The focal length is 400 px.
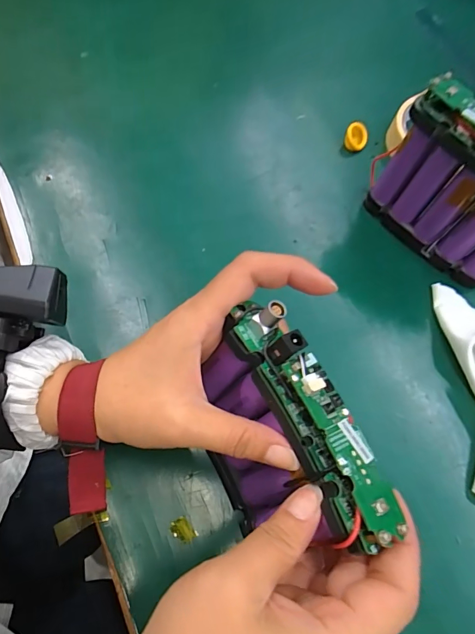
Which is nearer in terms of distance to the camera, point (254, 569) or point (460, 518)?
point (254, 569)

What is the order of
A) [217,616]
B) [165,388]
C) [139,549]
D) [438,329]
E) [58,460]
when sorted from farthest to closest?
1. [58,460]
2. [438,329]
3. [139,549]
4. [165,388]
5. [217,616]

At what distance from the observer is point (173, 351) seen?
7.29 inches

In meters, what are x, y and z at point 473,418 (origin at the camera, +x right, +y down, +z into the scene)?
(0.152, 0.071, 0.282)

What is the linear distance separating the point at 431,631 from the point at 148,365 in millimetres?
216

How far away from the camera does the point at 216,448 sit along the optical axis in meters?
0.18

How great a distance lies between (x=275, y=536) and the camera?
0.16 m

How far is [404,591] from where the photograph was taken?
0.14m

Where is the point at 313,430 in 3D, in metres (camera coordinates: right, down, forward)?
(0.031, 0.051, 0.174)

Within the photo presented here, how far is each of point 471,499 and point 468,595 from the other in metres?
0.06

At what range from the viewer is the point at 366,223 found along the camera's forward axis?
1.180 ft

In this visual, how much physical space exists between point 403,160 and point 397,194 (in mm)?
25

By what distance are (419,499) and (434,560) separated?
35mm

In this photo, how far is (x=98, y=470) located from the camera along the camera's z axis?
8.00 inches

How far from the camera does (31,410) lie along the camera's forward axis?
180mm

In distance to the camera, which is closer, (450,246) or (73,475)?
(73,475)

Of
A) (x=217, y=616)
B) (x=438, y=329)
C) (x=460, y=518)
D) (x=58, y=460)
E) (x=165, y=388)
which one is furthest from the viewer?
(x=58, y=460)

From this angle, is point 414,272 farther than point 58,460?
No

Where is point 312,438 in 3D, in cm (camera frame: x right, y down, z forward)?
(3.1, 5.4, 17.2)

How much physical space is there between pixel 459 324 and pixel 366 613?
0.743 ft

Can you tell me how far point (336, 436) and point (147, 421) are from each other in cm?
8.3

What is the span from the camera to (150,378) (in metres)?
0.18

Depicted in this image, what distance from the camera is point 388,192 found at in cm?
34.0
